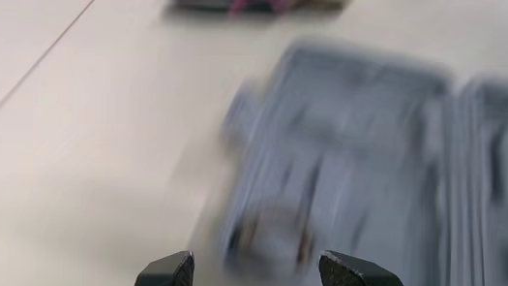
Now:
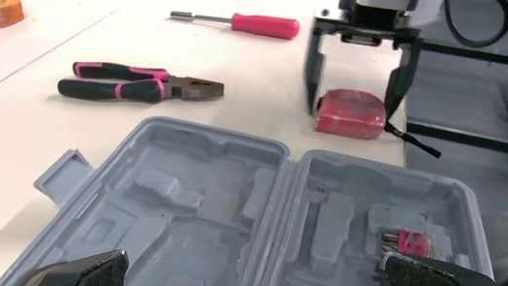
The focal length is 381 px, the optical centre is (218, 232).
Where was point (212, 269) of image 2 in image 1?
[409, 207]
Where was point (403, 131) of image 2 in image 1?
out of view
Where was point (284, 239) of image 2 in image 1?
[480, 176]
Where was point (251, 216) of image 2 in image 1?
[433, 152]
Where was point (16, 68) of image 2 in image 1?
out of view
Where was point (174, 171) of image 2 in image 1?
[333, 101]
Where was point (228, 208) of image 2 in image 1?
[405, 143]
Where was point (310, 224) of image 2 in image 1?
[493, 158]
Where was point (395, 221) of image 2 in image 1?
out of view
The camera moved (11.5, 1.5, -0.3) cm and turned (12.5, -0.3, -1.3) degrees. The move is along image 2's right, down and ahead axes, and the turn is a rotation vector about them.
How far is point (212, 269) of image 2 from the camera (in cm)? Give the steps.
Same point in image 1: (409, 207)
Lens distortion: small
With the camera's turn undone = (409, 207) rotated by (-12.5, 0.3, 1.3) degrees = (413, 295)
Parallax in x = 413 − 212 = 201 px
Pixels from centre = 413 − 218 = 195 px
Depth = (focal length × move right − pixels from centre × move ahead) / parallax = (381 × 11.5 − 195 × (-0.3)) / 201 = (4381.5 − (-58.5)) / 201 = 4440 / 201 = 22.1 cm
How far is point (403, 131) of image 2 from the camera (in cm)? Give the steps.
Same point in image 1: out of view, so can't triangulate
Depth by eye ≈ 34.7 cm
